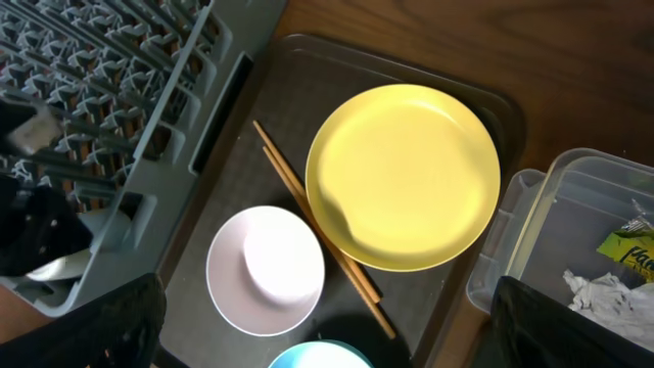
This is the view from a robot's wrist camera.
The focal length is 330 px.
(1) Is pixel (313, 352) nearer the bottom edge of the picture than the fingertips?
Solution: Yes.
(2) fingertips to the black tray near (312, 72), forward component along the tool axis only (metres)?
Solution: Approximately 0.334 metres.
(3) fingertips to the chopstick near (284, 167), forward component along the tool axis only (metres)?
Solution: Approximately 0.275 metres.
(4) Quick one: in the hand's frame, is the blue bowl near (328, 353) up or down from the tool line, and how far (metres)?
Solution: It's 0.208 metres down in the gripper's frame.
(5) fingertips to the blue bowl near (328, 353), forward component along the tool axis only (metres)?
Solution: Approximately 0.148 metres.
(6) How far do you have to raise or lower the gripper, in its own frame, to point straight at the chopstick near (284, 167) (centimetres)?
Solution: Go 6.8 centimetres down.
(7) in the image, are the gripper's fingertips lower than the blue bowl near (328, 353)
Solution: No.
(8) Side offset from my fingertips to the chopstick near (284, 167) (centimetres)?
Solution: My estimate is 4.6 centimetres to the left.
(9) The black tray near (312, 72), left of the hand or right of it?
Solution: Going by the photo, left.
